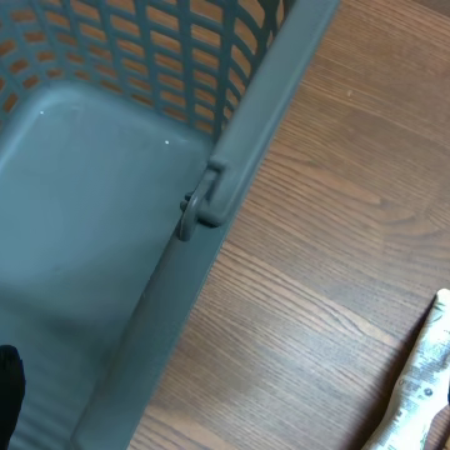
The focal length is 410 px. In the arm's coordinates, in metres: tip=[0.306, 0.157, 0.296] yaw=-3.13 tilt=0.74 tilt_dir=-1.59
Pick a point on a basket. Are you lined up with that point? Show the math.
Basket: at (53, 125)
Where the gripper would land if lowered straight down: (222, 350)
Error right in the image: about -0.178 m
Error up in the image: about 0.220 m
Image right, in the arm's axes = (cos(yaw), sin(yaw)) = (cos(-3.13), sin(-3.13)) = (-1.000, -0.012)
Image up, in the arm's axes = (-sin(yaw), cos(yaw)) = (0.012, -1.000)
Move = error right * image right + error up * image up = -0.178 * (-1.000, -0.012) + 0.220 * (0.012, -1.000) = (0.181, -0.218) m
Target = tip + move = (0.306, 0.157) + (0.181, -0.218) = (0.487, -0.061) m
Distance to move = sqrt(0.181^2 + (-0.218)^2) = 0.283 m
Lined up (within 0.02 m)? 0.283 >= 0.02, so no
